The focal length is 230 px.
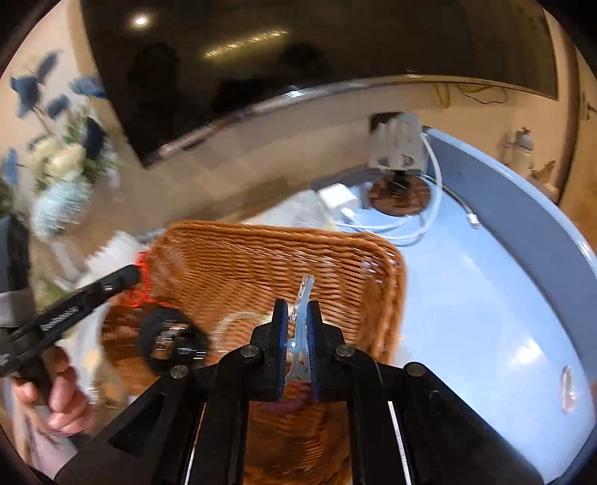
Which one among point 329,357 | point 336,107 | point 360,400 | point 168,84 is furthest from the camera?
point 336,107

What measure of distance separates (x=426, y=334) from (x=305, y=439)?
13.2 cm

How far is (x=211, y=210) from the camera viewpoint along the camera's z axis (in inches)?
14.13

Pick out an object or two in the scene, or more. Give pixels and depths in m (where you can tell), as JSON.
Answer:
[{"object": "pale blue table", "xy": [485, 306], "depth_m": 0.161}, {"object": "clear hair clip", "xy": [303, 295]}, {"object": "black band", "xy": [174, 340]}]

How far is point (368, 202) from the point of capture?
0.31 meters

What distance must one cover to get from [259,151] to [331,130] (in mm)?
120

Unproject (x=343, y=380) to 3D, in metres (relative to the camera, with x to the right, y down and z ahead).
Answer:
(0.015, 0.044, 0.067)

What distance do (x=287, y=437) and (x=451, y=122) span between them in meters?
0.56

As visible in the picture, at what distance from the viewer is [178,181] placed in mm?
323

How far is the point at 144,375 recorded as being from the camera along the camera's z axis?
15.9 cm

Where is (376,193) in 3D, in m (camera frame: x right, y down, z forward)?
(0.112, -0.077, 0.307)

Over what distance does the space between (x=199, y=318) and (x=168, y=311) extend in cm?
7.0

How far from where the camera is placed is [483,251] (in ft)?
0.66

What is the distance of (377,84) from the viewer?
19.4 cm

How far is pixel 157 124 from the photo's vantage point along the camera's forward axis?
0.17 m

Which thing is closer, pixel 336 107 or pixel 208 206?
pixel 336 107

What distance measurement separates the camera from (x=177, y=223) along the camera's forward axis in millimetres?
278

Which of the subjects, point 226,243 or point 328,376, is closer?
point 328,376
